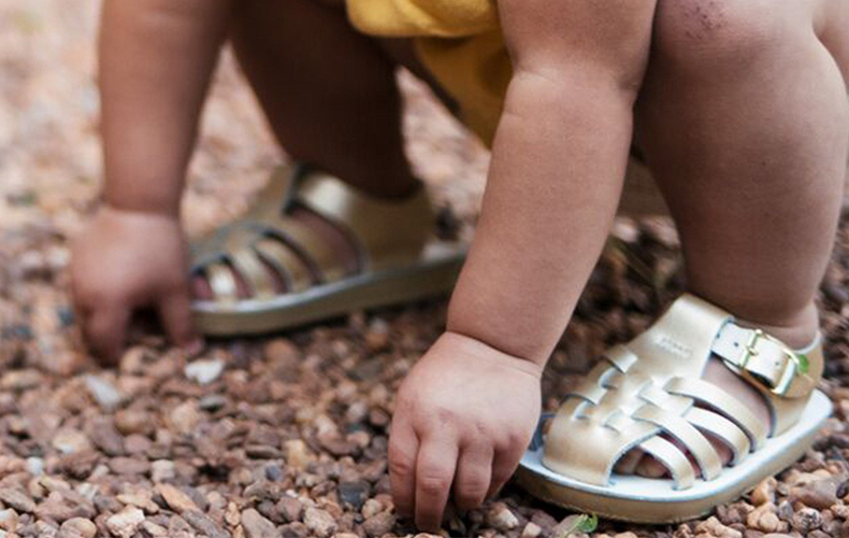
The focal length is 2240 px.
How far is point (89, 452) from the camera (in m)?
0.94
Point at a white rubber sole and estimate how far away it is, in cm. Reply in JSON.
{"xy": [663, 492], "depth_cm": 86.4}
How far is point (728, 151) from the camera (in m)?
0.85
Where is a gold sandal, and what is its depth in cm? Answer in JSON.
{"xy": [677, 413], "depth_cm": 87.6}
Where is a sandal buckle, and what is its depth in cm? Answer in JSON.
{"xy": [788, 367], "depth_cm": 89.4}
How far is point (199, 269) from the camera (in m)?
1.06
